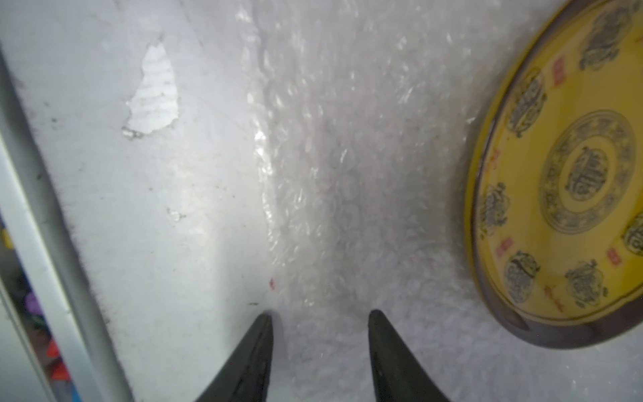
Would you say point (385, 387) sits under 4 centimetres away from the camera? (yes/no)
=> no
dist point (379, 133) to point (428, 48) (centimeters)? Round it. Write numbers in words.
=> four centimetres
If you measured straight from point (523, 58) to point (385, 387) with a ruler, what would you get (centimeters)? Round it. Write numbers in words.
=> thirteen centimetres
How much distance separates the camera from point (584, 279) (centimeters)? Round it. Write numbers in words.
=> twelve centimetres
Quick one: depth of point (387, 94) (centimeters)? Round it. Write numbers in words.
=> nine centimetres
